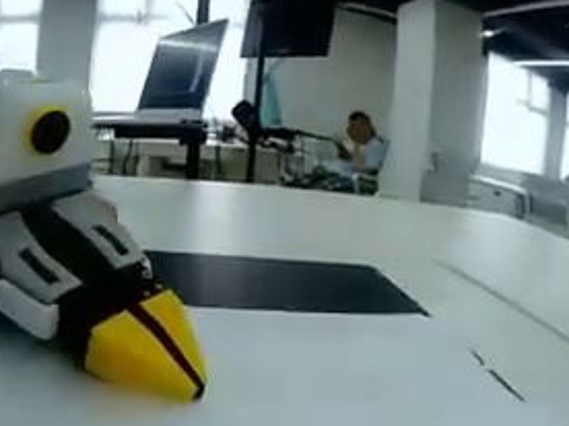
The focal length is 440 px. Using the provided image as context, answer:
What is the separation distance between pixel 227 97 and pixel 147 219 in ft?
13.64

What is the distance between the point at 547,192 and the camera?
2.63 m

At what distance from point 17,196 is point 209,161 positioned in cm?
202.5

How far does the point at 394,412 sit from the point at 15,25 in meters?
5.06

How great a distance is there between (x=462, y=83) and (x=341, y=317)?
4.63 meters

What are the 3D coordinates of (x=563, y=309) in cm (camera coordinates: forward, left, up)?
(37.6, -29.4, -8.8)

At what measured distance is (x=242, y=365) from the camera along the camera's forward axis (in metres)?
0.21

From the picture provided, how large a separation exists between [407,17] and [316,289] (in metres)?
4.85

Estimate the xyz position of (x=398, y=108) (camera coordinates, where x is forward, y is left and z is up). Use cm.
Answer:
(458.7, -127.8, 114.6)

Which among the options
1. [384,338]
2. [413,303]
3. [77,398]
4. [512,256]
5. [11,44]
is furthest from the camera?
[11,44]

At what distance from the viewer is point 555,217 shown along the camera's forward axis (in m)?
2.52

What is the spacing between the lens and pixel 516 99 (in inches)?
193.98

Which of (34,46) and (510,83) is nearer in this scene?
(34,46)

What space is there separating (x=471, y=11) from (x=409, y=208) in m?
4.43

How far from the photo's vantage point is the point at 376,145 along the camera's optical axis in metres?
3.31

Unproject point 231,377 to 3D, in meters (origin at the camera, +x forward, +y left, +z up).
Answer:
(0.193, 0.023, -0.077)

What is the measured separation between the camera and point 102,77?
4181 mm

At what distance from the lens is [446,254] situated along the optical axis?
0.52 meters

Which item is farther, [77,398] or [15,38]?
[15,38]

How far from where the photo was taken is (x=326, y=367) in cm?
21.7

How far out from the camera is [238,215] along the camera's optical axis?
22.04 inches

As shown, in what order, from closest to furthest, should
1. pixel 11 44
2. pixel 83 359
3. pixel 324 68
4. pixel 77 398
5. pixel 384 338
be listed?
1. pixel 77 398
2. pixel 83 359
3. pixel 384 338
4. pixel 11 44
5. pixel 324 68

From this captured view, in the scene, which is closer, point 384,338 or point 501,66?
point 384,338
